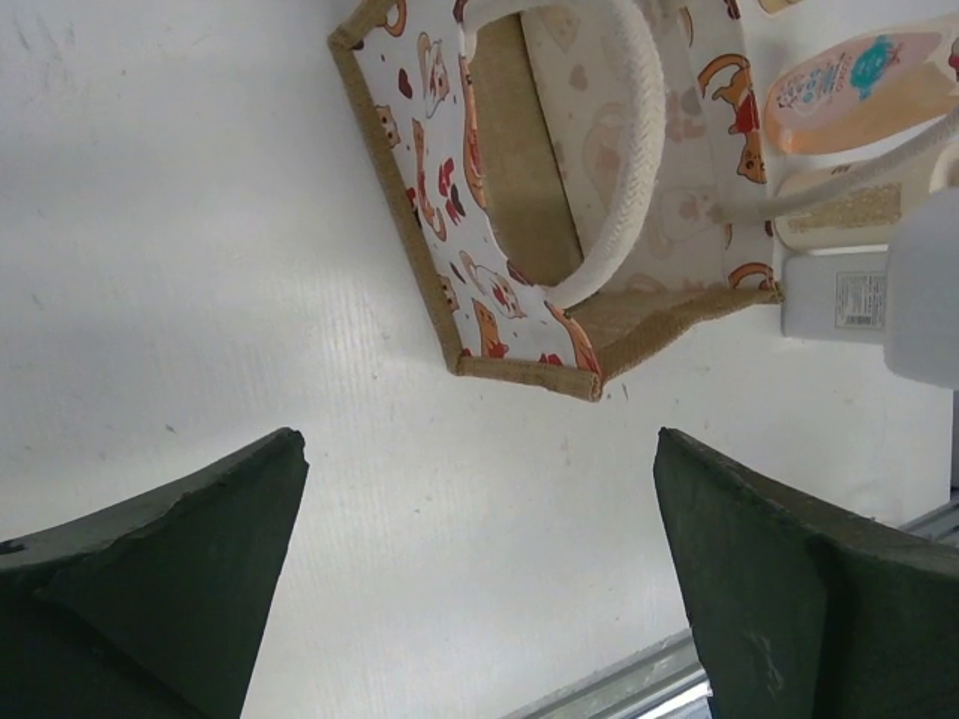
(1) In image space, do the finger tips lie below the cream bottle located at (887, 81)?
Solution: Yes.
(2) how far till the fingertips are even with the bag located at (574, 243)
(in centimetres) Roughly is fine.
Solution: About 26cm, forward only.
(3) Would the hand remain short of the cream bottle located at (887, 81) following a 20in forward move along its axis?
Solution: no
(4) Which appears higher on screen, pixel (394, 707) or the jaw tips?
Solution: The jaw tips are higher in the photo.
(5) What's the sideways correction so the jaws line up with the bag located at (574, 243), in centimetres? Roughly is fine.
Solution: Around 6cm right.
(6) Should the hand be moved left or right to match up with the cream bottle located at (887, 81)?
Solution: Right for the cream bottle located at (887, 81).
